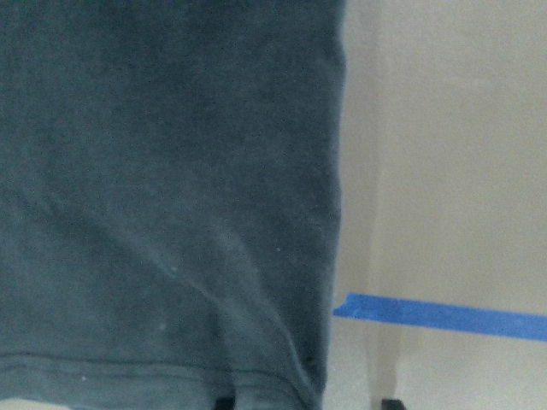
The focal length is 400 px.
Let me know the depth of the spot at pixel (261, 111). Looks like 5.0 inches.
quick q: the spot at pixel (3, 66) under 9 inches from the cam? Yep.
Give me the depth of the spot at pixel (287, 347). Estimated at 5.5 inches.
Find the distance between the spot at pixel (55, 297) and the camera. I'd estimate 5.7 inches.
Please tell me the depth of the spot at pixel (88, 28) as seen from the camera. It's 4.9 inches away.
How far back from the lens is the spot at pixel (130, 158)? About 5.1 inches from the camera.
distance camera the spot at pixel (501, 187) Roughly 5.1 inches from the viewpoint.
Give an estimate of the distance between the spot at pixel (130, 158) and the spot at pixel (287, 347). I'd say 3.3 inches.
